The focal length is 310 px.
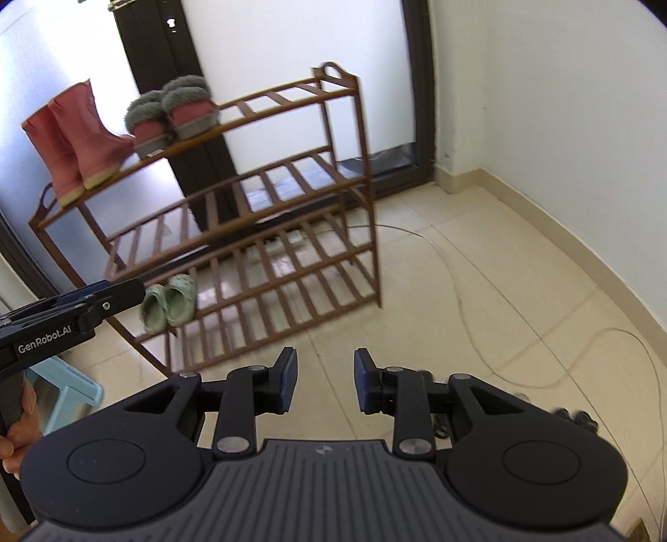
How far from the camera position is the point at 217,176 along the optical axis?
1010mm

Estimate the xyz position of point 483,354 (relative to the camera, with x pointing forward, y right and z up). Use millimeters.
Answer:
(784, 451, -210)

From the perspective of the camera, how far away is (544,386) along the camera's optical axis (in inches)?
26.23

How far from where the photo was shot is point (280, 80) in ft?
2.878

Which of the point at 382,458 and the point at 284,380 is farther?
the point at 284,380

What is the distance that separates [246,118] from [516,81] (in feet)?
3.345

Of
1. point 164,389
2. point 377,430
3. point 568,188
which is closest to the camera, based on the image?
point 164,389

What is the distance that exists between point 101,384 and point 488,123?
188.7 cm

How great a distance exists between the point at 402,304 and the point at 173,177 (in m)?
0.891

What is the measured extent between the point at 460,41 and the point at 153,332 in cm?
138.2

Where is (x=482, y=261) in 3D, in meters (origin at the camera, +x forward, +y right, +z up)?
(1.012, 0.568, 0.067)

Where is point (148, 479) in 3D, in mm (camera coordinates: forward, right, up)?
(41, -32, -36)

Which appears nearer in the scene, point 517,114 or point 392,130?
point 517,114

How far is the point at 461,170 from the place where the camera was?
1.242 metres

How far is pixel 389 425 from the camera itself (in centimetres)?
71.1

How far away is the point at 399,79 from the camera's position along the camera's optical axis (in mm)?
1003

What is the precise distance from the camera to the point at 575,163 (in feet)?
2.459

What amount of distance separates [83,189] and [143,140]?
147 mm

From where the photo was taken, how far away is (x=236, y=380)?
8.8cm

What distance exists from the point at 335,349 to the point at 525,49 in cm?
122.8

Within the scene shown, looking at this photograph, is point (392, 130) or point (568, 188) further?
point (392, 130)

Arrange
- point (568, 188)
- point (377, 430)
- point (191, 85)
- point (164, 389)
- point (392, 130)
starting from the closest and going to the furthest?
point (164, 389), point (191, 85), point (377, 430), point (568, 188), point (392, 130)

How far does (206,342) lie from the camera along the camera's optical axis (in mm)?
926
